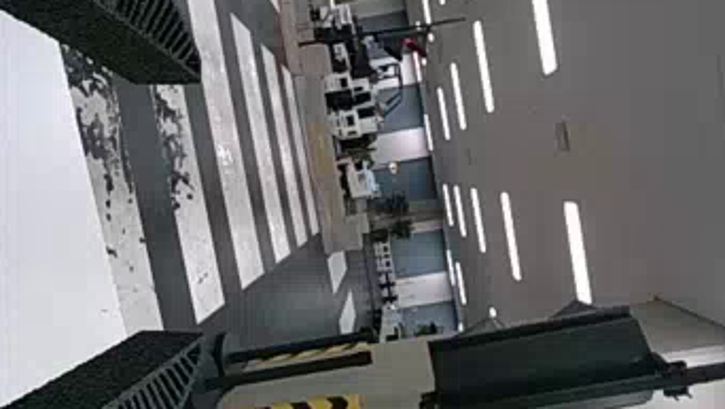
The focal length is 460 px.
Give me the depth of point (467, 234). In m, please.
10.22 metres
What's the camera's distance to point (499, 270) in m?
7.43 metres
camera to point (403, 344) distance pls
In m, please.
2.90 metres
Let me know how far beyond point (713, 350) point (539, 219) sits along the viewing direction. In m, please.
2.90 metres
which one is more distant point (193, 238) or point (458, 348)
point (193, 238)
